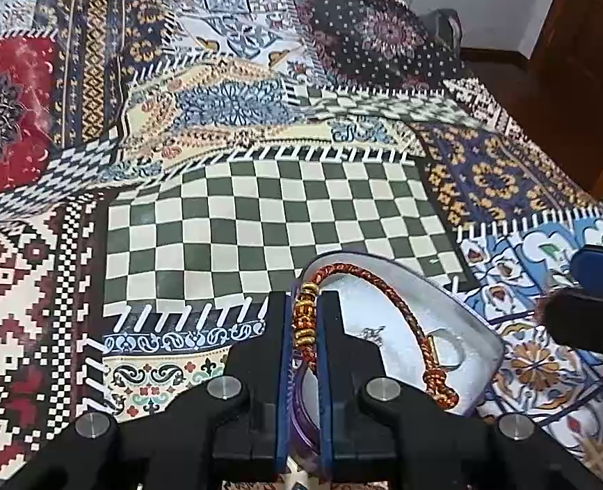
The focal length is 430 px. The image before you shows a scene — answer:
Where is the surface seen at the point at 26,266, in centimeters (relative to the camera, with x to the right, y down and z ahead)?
(-14.8, 1.6, 19.6)

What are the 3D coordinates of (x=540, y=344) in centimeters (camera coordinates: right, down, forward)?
(13.7, 6.1, 21.5)

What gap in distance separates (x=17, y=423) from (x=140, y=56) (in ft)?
1.350

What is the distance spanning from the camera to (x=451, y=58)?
0.597 m

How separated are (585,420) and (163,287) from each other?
0.228m

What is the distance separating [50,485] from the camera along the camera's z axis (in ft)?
0.183

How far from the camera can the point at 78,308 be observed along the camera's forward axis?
0.193 metres

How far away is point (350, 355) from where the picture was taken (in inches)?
3.88

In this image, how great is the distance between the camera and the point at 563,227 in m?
0.281

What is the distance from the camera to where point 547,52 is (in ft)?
5.575

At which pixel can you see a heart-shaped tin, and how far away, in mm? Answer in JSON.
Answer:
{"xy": [480, 327], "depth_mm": 185}

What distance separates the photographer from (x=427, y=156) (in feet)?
1.011

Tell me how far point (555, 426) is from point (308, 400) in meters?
0.132

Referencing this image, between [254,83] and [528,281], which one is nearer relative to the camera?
[528,281]

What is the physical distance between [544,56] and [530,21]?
0.223m

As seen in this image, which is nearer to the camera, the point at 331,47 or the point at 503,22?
the point at 331,47

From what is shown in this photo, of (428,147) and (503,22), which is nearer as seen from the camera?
(428,147)

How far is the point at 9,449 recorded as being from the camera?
0.138m

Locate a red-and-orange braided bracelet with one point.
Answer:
[379, 289]
